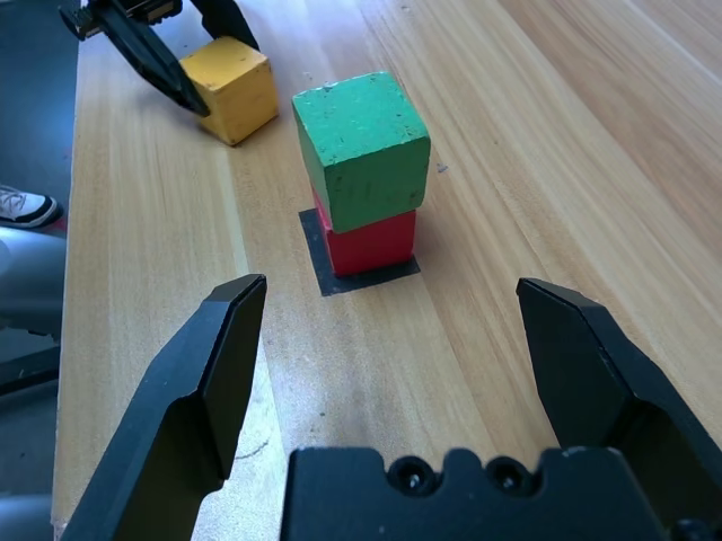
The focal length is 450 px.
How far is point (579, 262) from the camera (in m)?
0.213
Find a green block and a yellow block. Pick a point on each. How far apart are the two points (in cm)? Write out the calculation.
Green block: at (362, 132), depth: about 15.3 cm
Yellow block: at (231, 76), depth: about 23.8 cm
Gap in the image plane: about 8.9 cm
Depth gap = 23.8 - 15.3 = 8.5 cm
Total distance = sqrt(gap in the image plane^2 + depth gap^2) = sqrt(8.9^2 + 8.5^2) = 12.3 cm
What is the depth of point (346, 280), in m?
0.214
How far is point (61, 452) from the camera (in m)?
0.178
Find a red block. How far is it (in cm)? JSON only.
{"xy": [377, 245], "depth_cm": 19.8}
